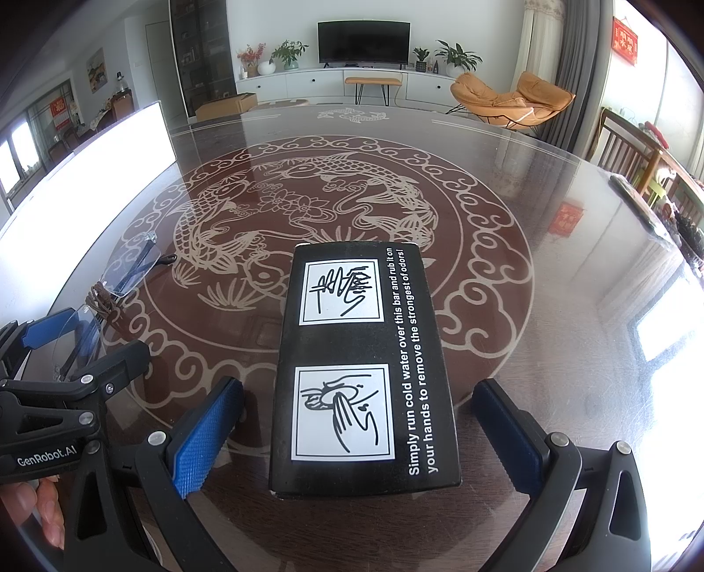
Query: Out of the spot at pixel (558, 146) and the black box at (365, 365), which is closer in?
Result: the black box at (365, 365)
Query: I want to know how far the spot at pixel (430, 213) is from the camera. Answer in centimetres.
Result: roughly 18.7cm
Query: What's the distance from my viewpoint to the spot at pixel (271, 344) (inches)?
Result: roughly 4.9in
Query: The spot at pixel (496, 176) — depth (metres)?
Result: roughly 0.234m
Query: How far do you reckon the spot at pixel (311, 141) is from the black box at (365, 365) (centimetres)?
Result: roughly 29.0cm
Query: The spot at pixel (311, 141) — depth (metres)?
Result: roughly 0.276m
